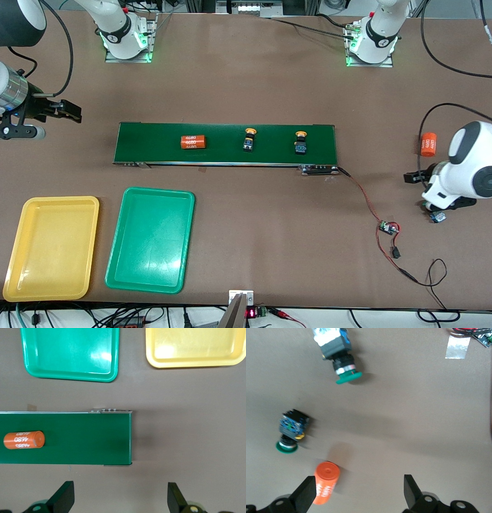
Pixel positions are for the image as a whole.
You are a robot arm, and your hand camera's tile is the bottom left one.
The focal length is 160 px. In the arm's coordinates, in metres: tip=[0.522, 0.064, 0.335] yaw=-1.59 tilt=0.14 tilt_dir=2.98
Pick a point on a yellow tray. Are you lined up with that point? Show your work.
Yellow tray: at (198, 346)
Spot straight below the gripper: (129, 424)
Error right in the image ≈ 0.188 m
Error up in the image ≈ 0.203 m
Image right, in the arm's axes = (cos(yaw), sin(yaw)) = (cos(-1.59), sin(-1.59)) = (-0.019, -1.000)
Image up, in the arm's axes = (-sin(yaw), cos(yaw)) = (1.000, -0.019)
Move = error right × image right + error up × image up = 0.188 × (-0.019, -1.000) + 0.203 × (1.000, -0.019) = (0.199, -0.192) m
New position = tip + move = (0.522, 0.064) + (0.199, -0.192) = (0.721, -0.128) m
Distance to move = √(0.199² + (-0.192)²) = 0.277 m
Lined up (within 0.02 m)? 0.277 ≥ 0.02, so no
